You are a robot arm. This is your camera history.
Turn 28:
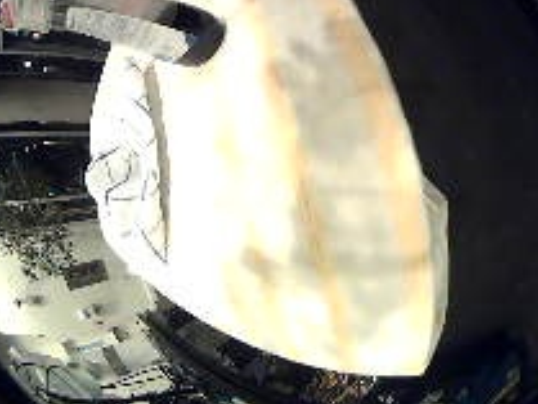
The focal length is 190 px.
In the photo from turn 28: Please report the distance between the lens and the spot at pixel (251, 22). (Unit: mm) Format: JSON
{"result_mm": 130}

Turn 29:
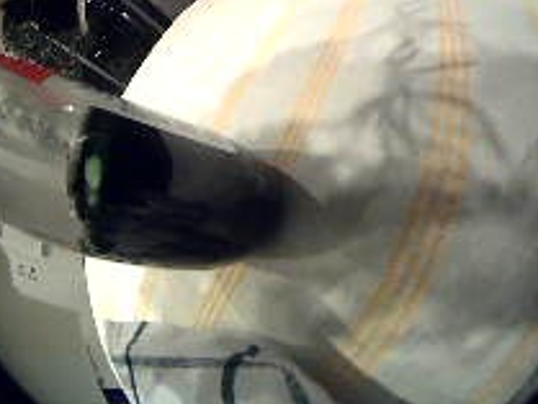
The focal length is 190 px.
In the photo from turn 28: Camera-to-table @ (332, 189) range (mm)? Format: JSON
{"result_mm": 129}

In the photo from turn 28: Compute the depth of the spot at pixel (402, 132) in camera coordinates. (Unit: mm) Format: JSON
{"result_mm": 93}

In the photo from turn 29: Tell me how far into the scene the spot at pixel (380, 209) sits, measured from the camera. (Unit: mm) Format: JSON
{"result_mm": 61}

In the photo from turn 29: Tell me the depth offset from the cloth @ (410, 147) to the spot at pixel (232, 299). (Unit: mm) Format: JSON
{"result_mm": 30}

